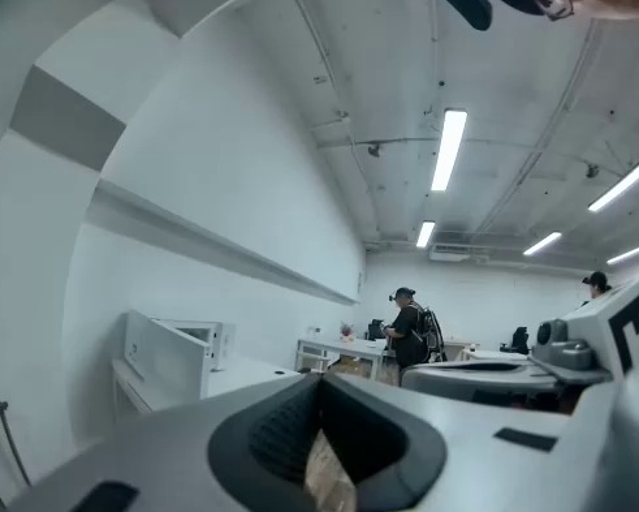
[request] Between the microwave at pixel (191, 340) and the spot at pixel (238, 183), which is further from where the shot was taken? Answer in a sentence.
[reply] The spot at pixel (238, 183) sits farther back.
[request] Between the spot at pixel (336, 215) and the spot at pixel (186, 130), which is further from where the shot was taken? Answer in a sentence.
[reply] The spot at pixel (336, 215) sits farther back.
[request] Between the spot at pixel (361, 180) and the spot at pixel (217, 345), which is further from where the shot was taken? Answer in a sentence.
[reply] The spot at pixel (361, 180) sits farther back.
